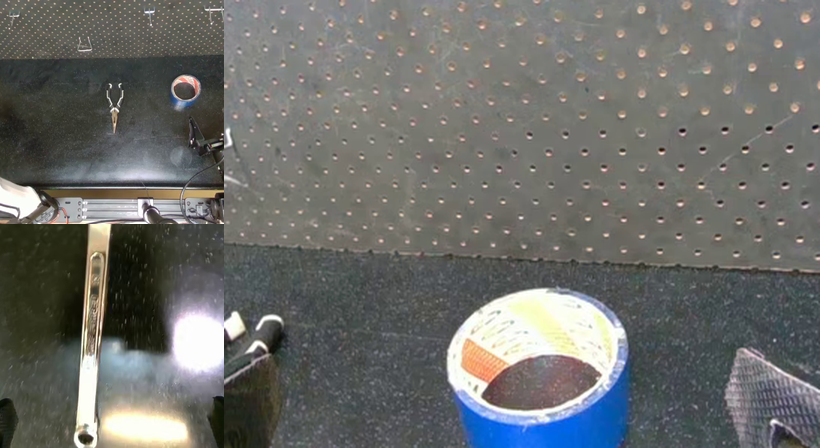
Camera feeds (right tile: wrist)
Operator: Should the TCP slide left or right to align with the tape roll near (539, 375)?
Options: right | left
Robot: right
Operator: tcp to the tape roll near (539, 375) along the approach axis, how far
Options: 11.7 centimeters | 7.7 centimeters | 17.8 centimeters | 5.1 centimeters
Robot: 11.7 centimeters
